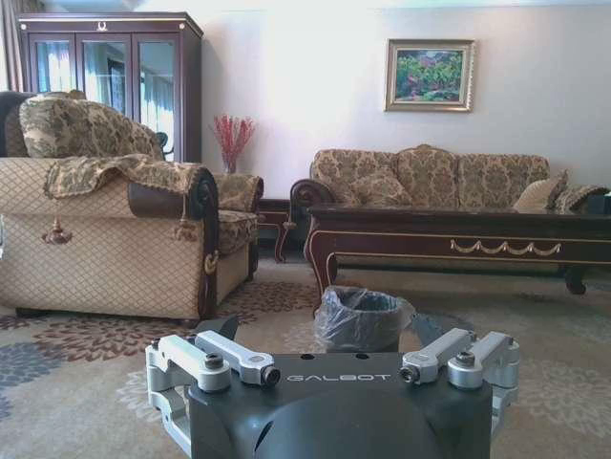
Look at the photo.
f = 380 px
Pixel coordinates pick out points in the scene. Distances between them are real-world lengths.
Pixel (46, 216) from pixel (336, 183), distance?
Answer:
Approx. 1.94 metres
Checking: how far is the framed landscape painting near (429, 76) from my camera right now?
Answer:
Approx. 3.47 metres
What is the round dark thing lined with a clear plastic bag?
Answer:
A trash bin.
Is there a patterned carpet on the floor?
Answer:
Yes, with floral designs.
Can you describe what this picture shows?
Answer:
A robot gripper labelled GALBOT faces a living room with ornate floral sofas, a dark wooden table, a glass-fronted cabinet and a bagged bin on a patterned carpet.
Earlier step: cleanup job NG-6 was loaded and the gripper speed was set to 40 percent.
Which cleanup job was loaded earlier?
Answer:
The cleanup job loaded earlier was NG-6.
